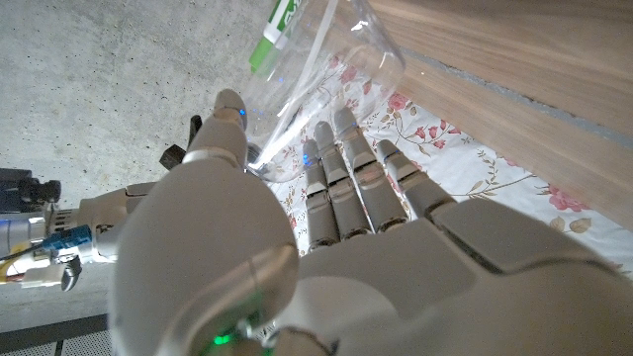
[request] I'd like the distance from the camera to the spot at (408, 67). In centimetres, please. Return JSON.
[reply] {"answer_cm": 34.3}
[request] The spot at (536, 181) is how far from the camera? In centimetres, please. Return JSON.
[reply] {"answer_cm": 37.9}
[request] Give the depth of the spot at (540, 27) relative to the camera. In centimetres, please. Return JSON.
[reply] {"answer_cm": 12.6}
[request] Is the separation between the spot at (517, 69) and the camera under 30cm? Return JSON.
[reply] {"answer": true}
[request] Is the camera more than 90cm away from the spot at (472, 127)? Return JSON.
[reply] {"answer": false}
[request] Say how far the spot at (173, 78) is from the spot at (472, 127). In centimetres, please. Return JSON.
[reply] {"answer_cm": 78.8}
